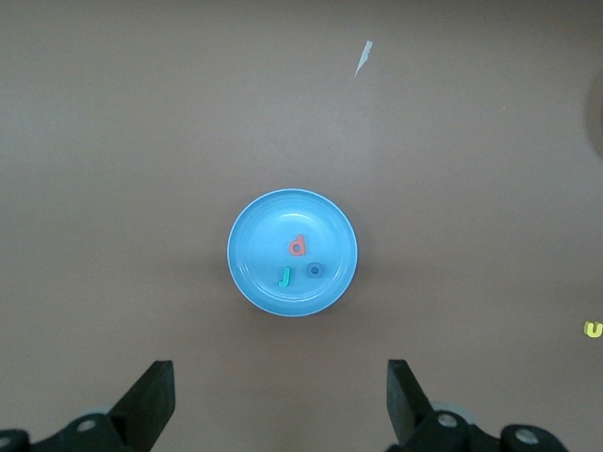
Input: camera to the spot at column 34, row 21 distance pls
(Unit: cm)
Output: 55.2 centimetres
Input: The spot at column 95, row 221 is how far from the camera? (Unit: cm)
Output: 58.3 centimetres
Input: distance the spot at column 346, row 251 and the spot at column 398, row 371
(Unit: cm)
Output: 42.7 centimetres
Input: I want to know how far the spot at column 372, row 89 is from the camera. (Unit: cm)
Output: 55.3 centimetres
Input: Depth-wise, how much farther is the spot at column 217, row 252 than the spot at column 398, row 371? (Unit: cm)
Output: 44.8 centimetres
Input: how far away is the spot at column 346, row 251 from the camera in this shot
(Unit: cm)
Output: 56.2 centimetres
